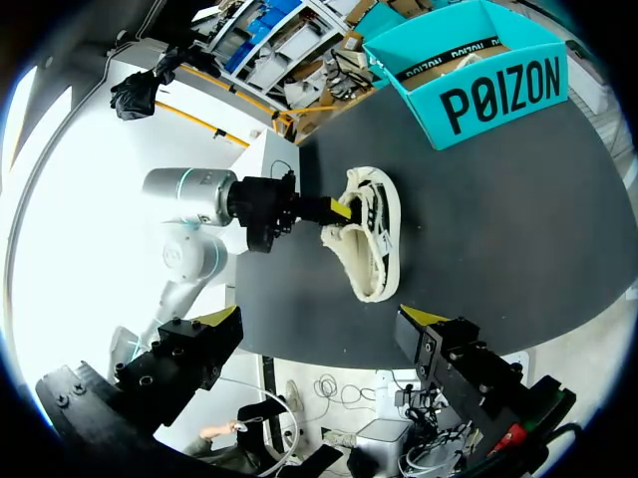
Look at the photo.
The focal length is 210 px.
Check whether the point at (430, 349) lies at a greater depth than the point at (222, 300). Yes or no?
no
what is distance of the point at (442, 277) to the camera
I need it in cm.
29.1 cm
Depth of the point at (258, 298) from the viewer? I need it in cm.
63.0 cm
What's the z-distance of the point at (355, 66) from the camera? I need it in cm.
130.4 cm
Give me the direct distance from the point at (430, 349) to the point at (314, 371). I need it in cm.
155.0 cm
does the camera sit more than 300 cm from the point at (314, 371)
Yes or no?
no
